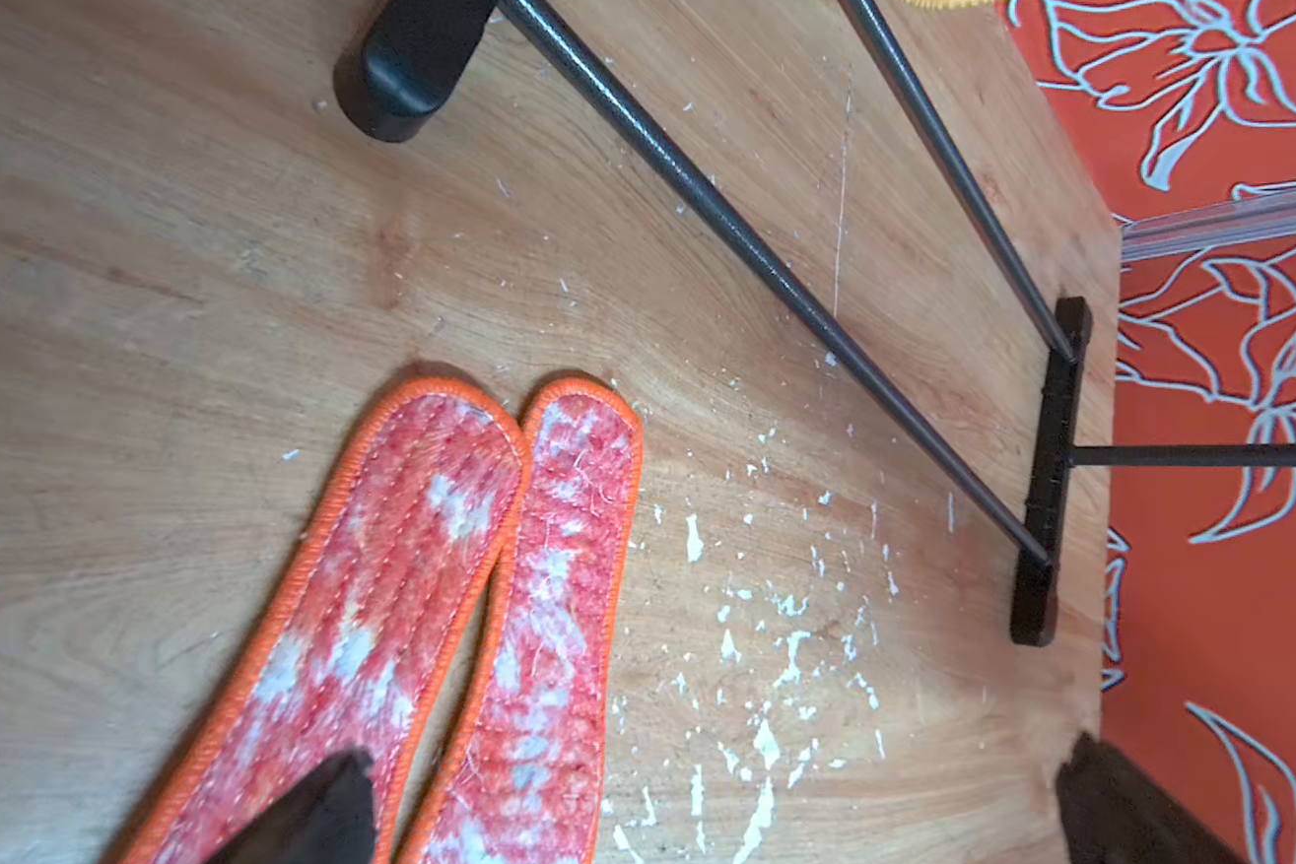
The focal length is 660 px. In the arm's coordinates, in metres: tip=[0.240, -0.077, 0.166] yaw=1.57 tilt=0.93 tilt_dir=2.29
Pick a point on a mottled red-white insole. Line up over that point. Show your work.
Mottled red-white insole: pixel (496, 858)
Going straight down, the gripper lands at: (348, 619)
Offset right in the image ≈ 0.051 m
Offset up in the image ≈ -0.083 m
Image right, in the arm's axes = (cos(yaw), sin(yaw)) = (cos(1.57), sin(1.57)) = (0.001, 1.000)
Image up, in the arm's axes = (-sin(yaw), cos(yaw)) = (-1.000, 0.001)
Move = offset right × image right + offset up × image up = 0.051 × (0.001, 1.000) + (-0.083) × (-1.000, 0.001) = (0.083, 0.051) m
New position = tip + move = (0.240, -0.077) + (0.083, 0.051) = (0.323, -0.026) m
Length of the move = √(0.083² + 0.051²) = 0.097 m
Already lined up (within 0.02 m)? 0.097 ≥ 0.02, so no
